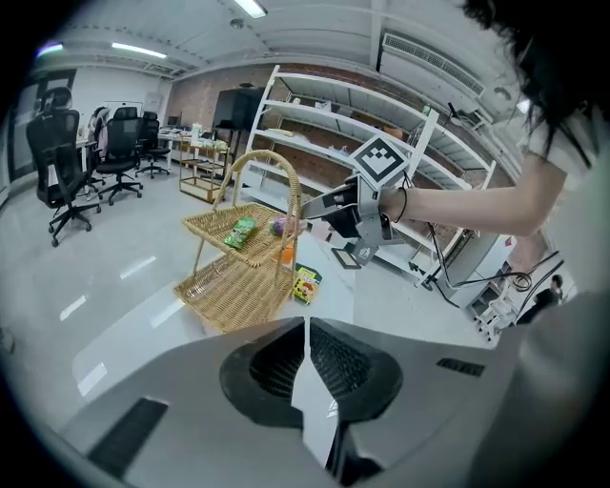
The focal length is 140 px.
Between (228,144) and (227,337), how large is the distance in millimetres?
3072

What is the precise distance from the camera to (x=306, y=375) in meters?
0.252

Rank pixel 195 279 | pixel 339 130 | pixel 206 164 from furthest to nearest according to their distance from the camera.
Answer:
pixel 339 130 > pixel 206 164 > pixel 195 279

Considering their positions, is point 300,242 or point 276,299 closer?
point 276,299

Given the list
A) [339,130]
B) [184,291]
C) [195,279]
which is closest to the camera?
[184,291]

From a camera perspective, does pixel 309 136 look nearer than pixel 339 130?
No

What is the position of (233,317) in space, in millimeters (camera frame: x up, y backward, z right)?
(-160, -283, -167)

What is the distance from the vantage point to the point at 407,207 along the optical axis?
0.650 feet

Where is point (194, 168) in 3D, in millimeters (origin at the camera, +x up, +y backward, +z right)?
(1316, -1865, -1880)

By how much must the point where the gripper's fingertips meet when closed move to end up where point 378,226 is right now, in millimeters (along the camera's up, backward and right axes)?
(84, -94, 100)

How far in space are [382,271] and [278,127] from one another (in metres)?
2.746

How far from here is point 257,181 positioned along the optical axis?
7.956ft

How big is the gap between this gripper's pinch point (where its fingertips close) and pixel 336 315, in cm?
36.0

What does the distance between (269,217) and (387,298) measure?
1.474 metres

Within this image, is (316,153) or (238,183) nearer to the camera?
(238,183)

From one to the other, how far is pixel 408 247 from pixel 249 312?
8.462ft

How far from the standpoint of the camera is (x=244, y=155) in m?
0.206

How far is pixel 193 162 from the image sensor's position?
4.667 ft

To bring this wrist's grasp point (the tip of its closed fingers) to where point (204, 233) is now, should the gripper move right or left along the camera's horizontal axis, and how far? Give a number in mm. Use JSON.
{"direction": "left", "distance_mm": 151}

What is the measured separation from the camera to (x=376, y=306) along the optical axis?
118.9cm

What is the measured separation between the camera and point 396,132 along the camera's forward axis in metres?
1.124

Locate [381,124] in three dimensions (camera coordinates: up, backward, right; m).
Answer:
(1.748, -1.545, 1.056)

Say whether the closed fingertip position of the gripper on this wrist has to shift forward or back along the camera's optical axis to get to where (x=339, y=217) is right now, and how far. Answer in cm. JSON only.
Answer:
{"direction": "forward", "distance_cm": 14.4}

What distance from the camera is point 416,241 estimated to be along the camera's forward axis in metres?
2.058

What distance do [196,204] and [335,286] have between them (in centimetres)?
188.3

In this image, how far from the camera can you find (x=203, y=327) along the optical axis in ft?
0.824

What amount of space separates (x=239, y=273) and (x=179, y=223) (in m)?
1.300
